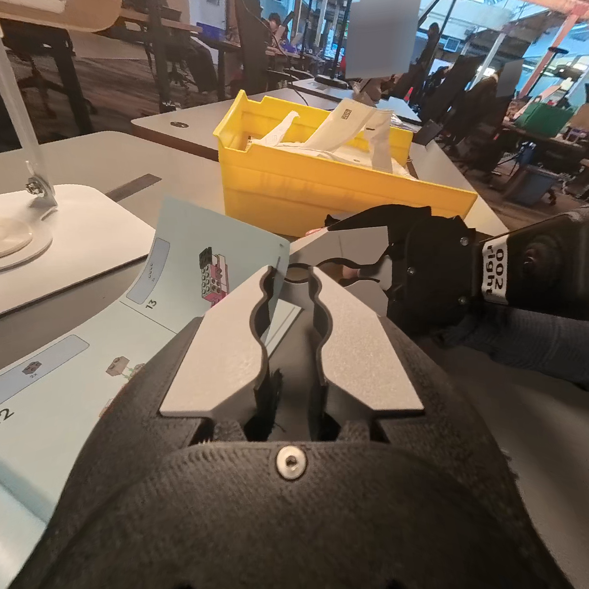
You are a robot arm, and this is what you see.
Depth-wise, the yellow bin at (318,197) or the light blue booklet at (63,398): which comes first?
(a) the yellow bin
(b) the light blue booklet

(b) the light blue booklet

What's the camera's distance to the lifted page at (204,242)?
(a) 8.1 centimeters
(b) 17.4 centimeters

(b) 17.4 centimeters

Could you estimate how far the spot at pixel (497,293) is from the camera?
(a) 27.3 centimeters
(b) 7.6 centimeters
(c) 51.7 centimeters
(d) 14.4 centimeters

(d) 14.4 centimeters

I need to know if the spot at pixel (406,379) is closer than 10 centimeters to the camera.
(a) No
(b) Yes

(b) Yes

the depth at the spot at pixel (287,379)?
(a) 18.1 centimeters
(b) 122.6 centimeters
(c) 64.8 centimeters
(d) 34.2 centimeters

(a) 18.1 centimeters

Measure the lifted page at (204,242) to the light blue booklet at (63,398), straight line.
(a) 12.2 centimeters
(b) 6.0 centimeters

(a) 12.2 centimeters

